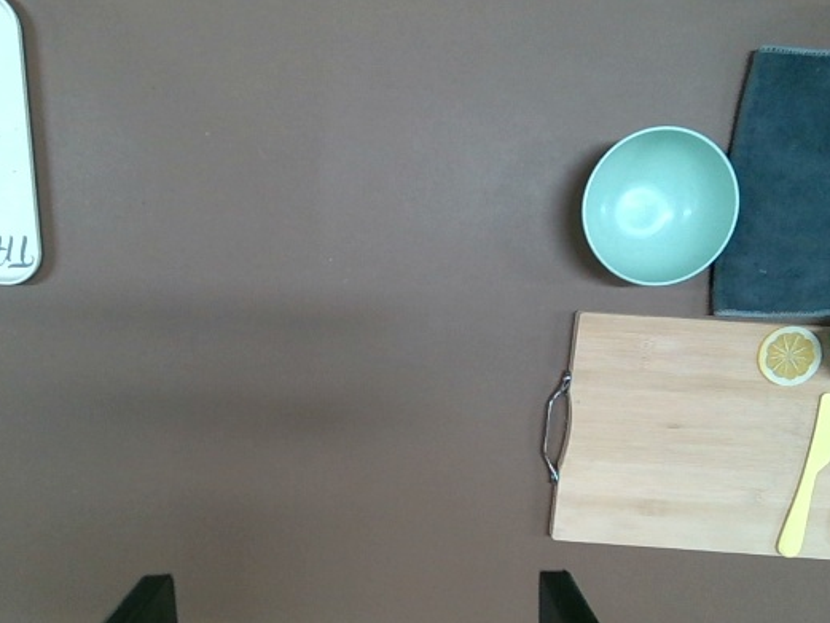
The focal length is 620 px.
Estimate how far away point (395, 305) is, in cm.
59.7
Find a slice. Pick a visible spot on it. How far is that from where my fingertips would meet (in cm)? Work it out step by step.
Where the fingertips would meet: pixel (359, 582), depth: about 16.4 cm
Slice: pixel (790, 351), depth: about 58.3 cm
Ahead = object depth - fingertip depth = 58.3 - 16.4 = 41.9 cm
Right of the fingertips: about 38.3 cm
Down from the fingertips: about -6.6 cm
Total distance = sqrt(ahead^2 + right^2 + down^2) = sqrt(41.9^2 + 38.3^2 + (-6.6)^2) = 57.1 cm
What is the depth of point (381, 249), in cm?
58.7
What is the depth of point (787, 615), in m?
0.646
